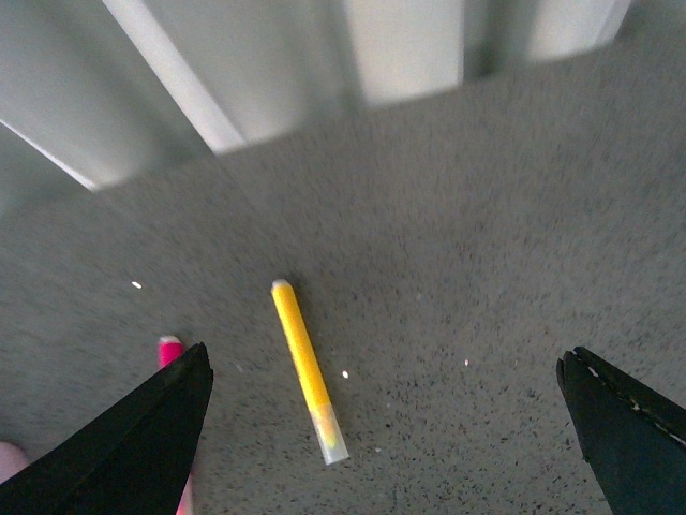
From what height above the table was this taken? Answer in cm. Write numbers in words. Thirty centimetres.
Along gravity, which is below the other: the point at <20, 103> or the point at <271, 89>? The point at <271, 89>.
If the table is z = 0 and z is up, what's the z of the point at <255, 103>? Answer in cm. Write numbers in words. Five centimetres.
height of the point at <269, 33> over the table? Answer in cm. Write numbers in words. Nine centimetres.
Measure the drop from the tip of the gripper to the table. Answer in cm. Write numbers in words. Twenty centimetres.
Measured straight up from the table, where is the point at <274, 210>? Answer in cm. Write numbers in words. Zero centimetres.
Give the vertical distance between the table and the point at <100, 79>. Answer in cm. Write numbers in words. Nine centimetres.
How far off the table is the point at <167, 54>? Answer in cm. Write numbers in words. Twelve centimetres.
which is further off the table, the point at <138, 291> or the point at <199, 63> The point at <199, 63>.
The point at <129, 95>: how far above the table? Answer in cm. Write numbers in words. Six centimetres.
